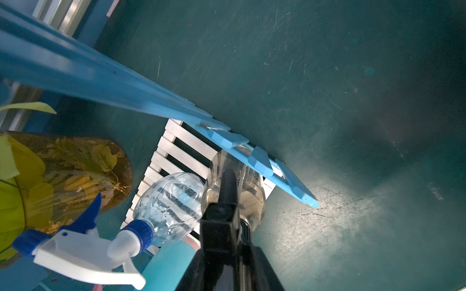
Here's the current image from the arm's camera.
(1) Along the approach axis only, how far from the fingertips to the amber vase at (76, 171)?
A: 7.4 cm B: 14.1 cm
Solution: B
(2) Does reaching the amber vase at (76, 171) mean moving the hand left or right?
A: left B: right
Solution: A
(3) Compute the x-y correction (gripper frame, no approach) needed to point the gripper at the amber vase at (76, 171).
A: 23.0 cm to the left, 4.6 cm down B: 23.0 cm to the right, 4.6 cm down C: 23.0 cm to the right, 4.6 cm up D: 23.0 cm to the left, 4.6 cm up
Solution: A
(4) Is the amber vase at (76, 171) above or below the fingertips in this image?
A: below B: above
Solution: B
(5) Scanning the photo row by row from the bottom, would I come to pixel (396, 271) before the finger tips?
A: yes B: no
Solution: A
